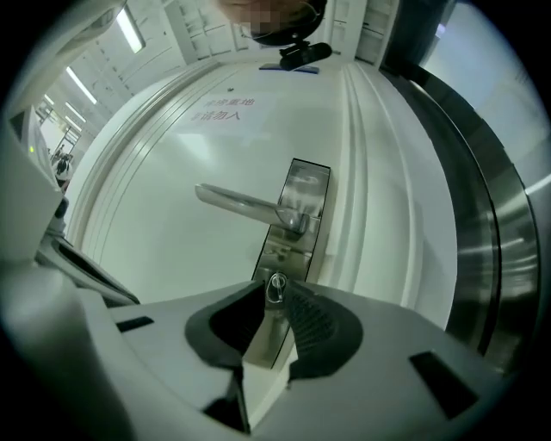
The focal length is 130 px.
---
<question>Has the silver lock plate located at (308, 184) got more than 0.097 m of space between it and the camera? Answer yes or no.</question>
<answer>Yes</answer>
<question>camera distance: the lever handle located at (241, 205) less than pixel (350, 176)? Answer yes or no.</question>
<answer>Yes</answer>
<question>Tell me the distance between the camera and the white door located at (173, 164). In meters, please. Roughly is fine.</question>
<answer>0.25 m</answer>
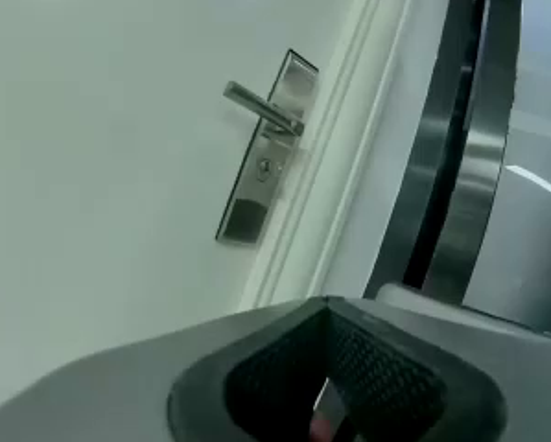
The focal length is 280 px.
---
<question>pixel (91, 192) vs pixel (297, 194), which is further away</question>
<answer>Pixel (297, 194)</answer>
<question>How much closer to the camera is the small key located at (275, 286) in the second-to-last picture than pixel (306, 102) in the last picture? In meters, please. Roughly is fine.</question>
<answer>0.31 m</answer>
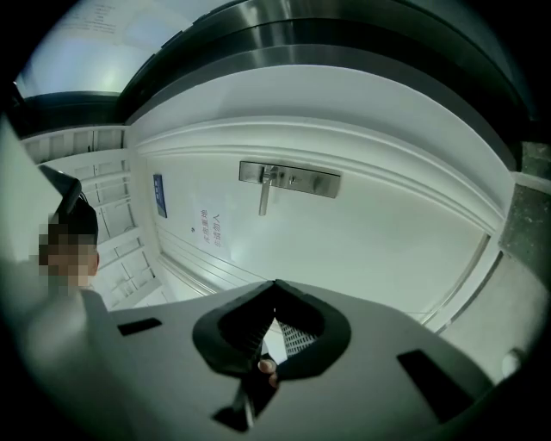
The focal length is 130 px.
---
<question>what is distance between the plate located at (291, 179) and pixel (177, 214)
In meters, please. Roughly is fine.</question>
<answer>0.74 m</answer>
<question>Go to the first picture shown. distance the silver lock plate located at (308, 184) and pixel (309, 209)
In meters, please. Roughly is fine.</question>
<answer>0.05 m</answer>
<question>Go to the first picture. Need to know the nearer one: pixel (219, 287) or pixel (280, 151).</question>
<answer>Pixel (219, 287)</answer>
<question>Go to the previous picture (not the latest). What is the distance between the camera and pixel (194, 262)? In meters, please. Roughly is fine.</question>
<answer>0.45 m</answer>
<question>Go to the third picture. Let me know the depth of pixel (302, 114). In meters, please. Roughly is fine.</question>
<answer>0.30 m</answer>
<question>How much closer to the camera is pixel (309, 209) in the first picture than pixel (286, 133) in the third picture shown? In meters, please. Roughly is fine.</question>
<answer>0.14 m</answer>
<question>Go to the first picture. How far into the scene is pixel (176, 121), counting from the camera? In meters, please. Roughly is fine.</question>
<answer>0.31 m</answer>
